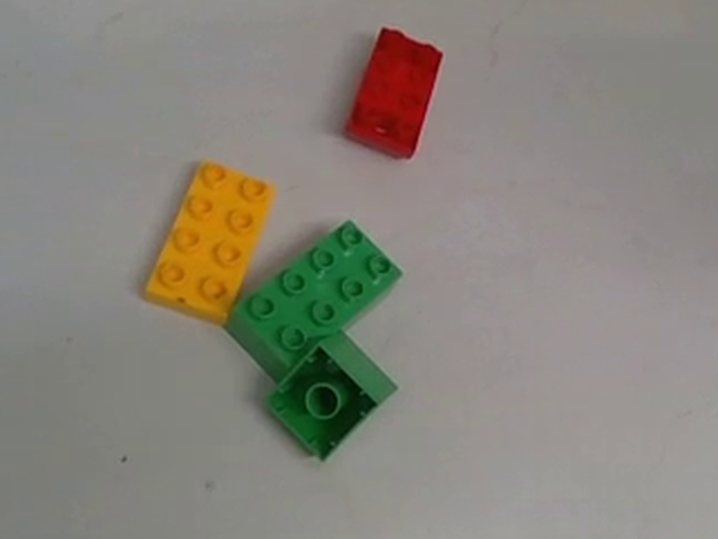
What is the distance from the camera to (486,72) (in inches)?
17.44

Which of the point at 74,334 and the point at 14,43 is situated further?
the point at 14,43

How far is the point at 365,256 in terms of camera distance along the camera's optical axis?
1.156ft

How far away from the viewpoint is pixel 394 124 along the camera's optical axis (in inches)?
15.25

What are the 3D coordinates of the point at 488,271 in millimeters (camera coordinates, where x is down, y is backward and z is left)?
(1, -388, -58)

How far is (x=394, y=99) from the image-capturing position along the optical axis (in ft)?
1.29

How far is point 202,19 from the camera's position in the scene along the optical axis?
40.7 centimetres

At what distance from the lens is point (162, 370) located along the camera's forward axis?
0.33 metres

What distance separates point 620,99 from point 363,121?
0.530 ft

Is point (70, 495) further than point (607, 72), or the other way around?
point (607, 72)

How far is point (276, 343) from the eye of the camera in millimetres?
326

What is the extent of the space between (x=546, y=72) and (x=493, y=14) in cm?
4.3

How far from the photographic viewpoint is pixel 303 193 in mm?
380

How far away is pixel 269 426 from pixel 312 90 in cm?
15.9

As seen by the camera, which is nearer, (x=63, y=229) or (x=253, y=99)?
(x=63, y=229)

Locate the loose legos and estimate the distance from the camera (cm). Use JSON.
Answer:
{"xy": [316, 291], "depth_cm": 34.0}

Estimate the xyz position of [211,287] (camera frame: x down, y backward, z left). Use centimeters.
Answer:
(0.7, -33.8, 5.4)

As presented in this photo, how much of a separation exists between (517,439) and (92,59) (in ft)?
0.78
